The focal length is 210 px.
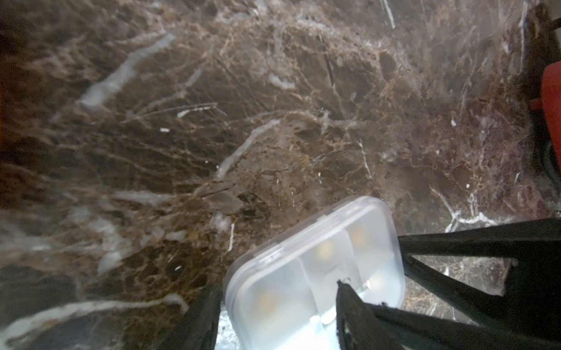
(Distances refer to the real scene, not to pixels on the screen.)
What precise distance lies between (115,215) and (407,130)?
0.18 meters

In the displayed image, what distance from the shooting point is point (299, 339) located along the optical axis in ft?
0.32

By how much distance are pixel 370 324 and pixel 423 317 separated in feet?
0.09

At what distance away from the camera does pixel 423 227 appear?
165 millimetres

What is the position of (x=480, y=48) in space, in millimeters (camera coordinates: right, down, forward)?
(179, -106, 192)

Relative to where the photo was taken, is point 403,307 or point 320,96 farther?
point 403,307

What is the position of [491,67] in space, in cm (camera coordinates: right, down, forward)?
(19.8, -9.5, 20.2)

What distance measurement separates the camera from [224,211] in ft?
0.32

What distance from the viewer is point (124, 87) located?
80 mm

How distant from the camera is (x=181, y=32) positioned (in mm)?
88

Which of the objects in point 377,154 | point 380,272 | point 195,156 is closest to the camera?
point 195,156

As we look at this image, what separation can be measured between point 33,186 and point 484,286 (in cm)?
33.7

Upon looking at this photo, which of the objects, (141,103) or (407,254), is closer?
(141,103)

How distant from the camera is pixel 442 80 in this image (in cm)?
16.9

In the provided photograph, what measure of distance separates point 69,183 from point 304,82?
109 mm

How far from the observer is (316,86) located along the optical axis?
0.387 ft

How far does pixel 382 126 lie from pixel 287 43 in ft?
0.26

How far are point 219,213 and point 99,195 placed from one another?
4.5 centimetres

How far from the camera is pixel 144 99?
0.272ft

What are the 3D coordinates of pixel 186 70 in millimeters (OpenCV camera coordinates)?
(-40, -42, 89)

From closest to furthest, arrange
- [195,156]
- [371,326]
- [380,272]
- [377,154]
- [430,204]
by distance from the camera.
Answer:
[371,326], [195,156], [380,272], [377,154], [430,204]

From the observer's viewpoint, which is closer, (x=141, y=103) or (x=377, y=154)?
(x=141, y=103)

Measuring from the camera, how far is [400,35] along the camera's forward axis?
0.15 meters
